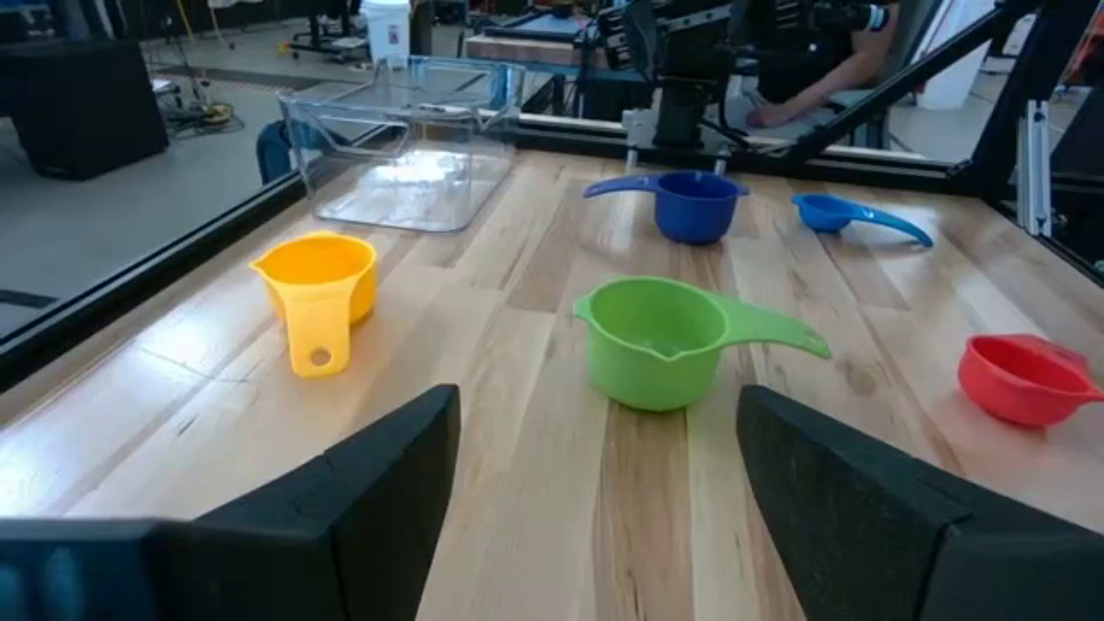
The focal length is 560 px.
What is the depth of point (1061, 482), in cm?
28.5
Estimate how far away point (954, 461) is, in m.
0.292
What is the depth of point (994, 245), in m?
0.540
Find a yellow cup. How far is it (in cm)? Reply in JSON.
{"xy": [316, 268], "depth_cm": 38.4}
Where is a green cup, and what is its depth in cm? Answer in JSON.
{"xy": [664, 325], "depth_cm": 35.0}
